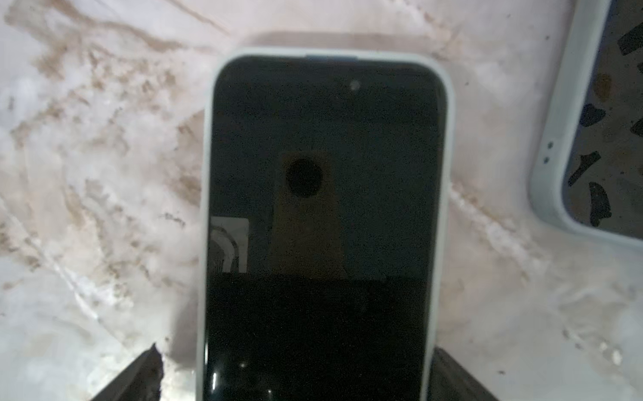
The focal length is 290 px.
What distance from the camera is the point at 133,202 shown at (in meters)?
0.094

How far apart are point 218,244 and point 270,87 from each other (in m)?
0.049

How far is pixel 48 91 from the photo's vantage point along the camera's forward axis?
89 mm

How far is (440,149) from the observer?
9.2 cm

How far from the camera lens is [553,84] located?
0.103m

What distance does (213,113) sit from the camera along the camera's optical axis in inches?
3.42

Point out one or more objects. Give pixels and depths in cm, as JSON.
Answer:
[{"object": "phone", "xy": [324, 213], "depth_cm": 9.1}, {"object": "table", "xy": [42, 167], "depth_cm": 9.1}]

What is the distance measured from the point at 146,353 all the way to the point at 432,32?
132mm

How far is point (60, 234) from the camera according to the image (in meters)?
0.092

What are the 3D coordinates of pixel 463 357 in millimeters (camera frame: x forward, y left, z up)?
(106, -49, -51)

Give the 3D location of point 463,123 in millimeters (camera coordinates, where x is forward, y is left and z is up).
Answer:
(101, -47, 24)

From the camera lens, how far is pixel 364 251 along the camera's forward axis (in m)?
0.093

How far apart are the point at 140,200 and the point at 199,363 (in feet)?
0.181

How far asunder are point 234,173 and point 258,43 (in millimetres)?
42

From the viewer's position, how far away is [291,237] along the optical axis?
0.091 m
